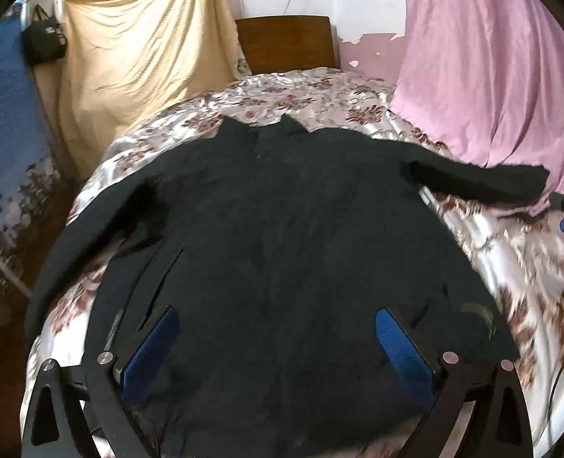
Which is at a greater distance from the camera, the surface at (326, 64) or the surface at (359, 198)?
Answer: That would be the surface at (326, 64).
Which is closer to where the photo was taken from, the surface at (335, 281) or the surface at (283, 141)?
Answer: Looks like the surface at (335, 281).
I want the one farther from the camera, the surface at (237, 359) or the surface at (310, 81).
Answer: Looks like the surface at (310, 81).
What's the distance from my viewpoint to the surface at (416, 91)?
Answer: That's 72.2 cm.
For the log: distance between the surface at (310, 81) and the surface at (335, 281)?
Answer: My estimate is 133.6 cm.
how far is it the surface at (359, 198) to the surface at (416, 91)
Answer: That's roughly 73.6 cm.
